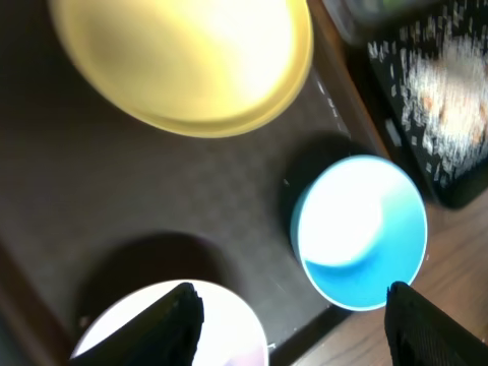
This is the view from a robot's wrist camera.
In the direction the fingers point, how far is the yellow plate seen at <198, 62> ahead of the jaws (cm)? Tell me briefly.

Approximately 20.3 centimeters.

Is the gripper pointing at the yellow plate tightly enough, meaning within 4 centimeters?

no

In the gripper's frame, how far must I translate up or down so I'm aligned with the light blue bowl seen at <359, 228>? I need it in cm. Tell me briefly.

The gripper should go 9.5 centimeters down.

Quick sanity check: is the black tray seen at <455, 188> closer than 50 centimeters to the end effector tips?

yes

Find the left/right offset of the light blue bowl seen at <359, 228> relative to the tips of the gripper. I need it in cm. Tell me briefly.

Just about 6.4 centimeters right.

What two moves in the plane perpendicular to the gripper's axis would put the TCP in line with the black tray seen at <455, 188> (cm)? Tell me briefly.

The gripper should go 18.0 centimeters right and 8.7 centimeters down.

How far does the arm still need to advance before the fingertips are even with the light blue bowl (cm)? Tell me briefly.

17.9 centimeters forward.

